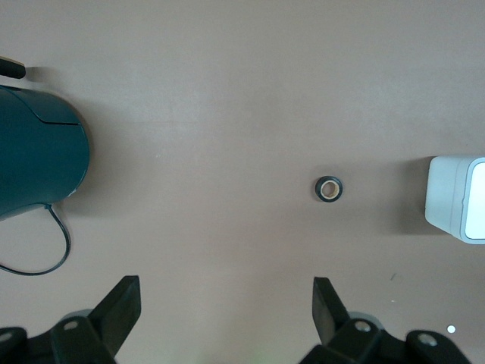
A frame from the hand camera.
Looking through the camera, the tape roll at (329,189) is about 61 centimeters away.
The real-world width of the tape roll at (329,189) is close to 6 centimeters.
